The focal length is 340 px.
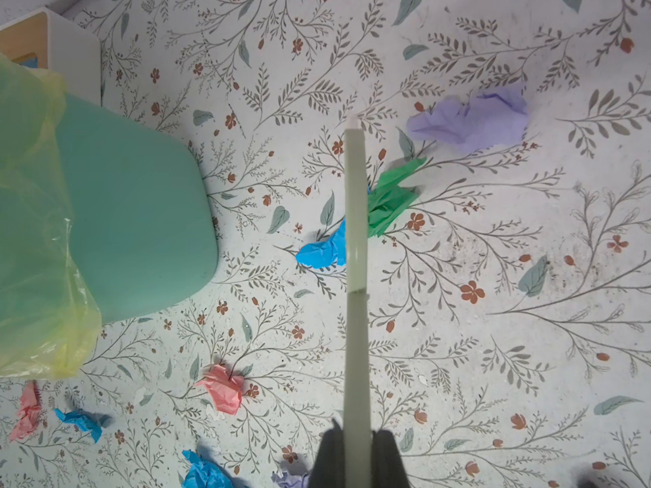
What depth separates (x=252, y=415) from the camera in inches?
15.15

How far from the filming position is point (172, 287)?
0.364 m

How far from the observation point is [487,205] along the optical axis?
27.4 cm

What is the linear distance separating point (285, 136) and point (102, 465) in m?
0.508

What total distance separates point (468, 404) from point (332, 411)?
0.440 ft

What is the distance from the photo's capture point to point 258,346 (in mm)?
383

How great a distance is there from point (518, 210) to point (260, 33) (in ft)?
1.057

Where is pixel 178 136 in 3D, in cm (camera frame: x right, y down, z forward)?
(-17.8, -12.3, 44.7)

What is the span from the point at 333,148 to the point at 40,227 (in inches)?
9.11

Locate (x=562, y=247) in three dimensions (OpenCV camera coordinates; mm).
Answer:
(185, 3, 246)

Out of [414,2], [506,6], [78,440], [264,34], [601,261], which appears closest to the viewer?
[601,261]

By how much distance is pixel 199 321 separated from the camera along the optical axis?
425 millimetres

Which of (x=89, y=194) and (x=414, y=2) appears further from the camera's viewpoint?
(x=414, y=2)

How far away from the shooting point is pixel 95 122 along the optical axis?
31.5 cm

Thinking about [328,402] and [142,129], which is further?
[142,129]

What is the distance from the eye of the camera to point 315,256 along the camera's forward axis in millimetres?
331

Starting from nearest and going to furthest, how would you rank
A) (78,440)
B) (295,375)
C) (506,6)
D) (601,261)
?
(601,261) < (506,6) < (295,375) < (78,440)

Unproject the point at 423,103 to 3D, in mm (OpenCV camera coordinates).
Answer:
(90, -118, 302)

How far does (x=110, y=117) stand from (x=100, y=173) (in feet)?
0.225

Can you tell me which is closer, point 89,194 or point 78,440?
point 89,194

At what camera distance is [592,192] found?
23.8cm

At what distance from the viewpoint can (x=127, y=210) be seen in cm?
30.9

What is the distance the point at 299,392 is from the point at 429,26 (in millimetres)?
353
